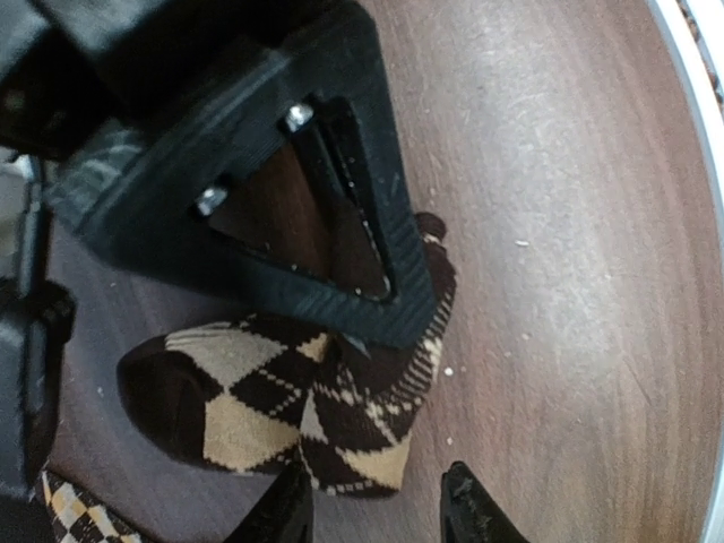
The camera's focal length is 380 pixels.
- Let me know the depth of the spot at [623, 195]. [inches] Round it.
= 4
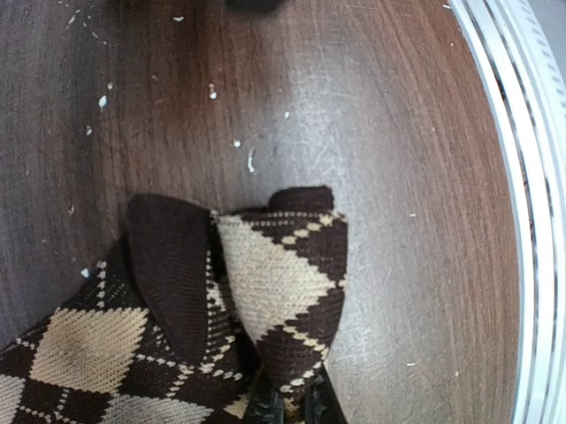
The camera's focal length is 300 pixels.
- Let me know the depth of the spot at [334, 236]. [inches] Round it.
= 3
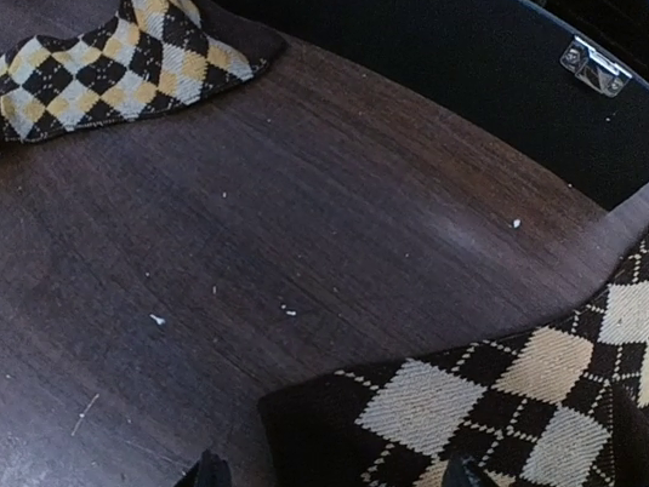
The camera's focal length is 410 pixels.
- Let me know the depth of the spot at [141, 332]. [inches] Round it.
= 5
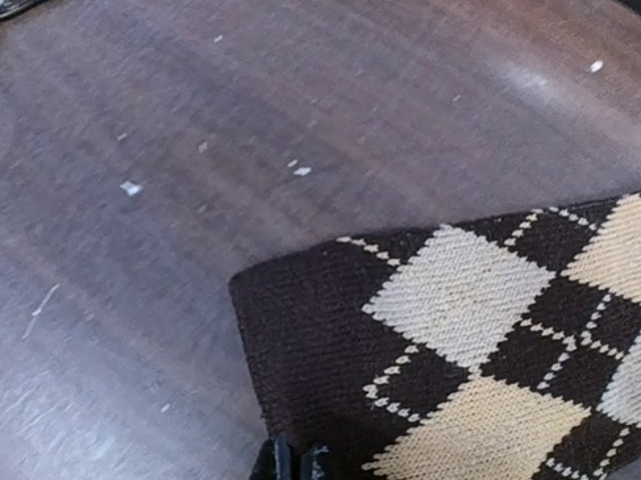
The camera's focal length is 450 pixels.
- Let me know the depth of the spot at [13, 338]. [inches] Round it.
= 4
